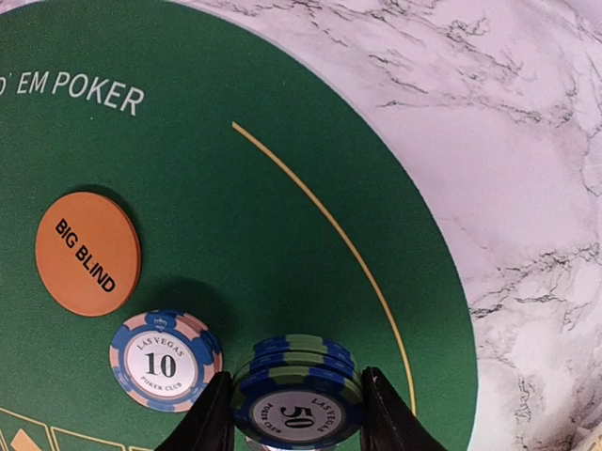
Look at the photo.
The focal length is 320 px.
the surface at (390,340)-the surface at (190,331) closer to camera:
surface at (190,331)
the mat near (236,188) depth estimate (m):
0.115
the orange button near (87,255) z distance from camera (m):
0.107
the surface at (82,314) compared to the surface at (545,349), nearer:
surface at (82,314)
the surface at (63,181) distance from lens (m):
0.108
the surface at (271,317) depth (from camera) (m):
0.118
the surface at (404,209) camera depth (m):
0.122
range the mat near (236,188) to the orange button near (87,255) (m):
0.064
